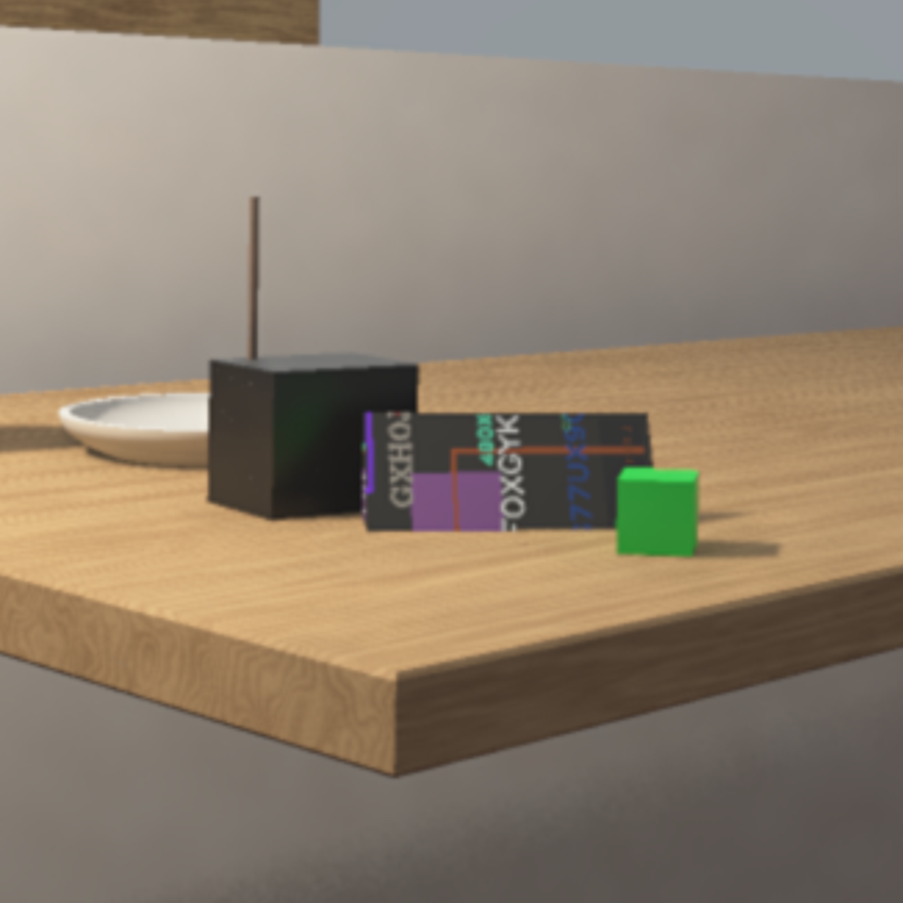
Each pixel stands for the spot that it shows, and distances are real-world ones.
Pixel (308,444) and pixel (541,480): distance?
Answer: 9 cm.
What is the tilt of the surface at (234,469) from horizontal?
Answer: 90°.
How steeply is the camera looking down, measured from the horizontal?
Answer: 8°.
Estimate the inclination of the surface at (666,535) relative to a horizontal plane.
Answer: 90°.
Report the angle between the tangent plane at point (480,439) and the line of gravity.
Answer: 38°.
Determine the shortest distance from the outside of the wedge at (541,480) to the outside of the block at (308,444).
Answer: 1 cm.
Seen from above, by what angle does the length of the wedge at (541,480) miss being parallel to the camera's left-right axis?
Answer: 6°.
